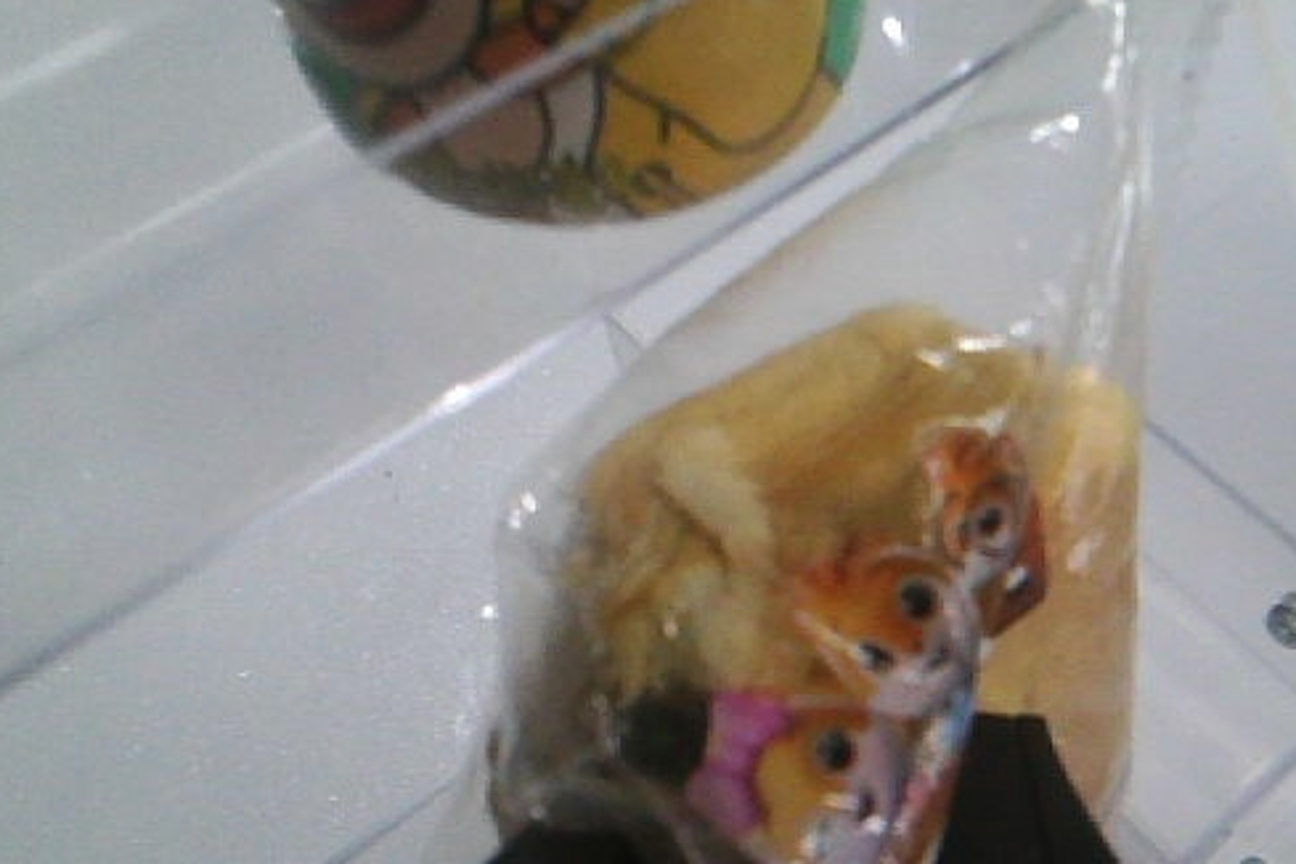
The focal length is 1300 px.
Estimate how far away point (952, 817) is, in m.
0.100
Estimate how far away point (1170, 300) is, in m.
0.390
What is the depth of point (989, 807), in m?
0.102
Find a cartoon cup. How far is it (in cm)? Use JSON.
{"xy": [539, 75], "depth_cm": 12.1}
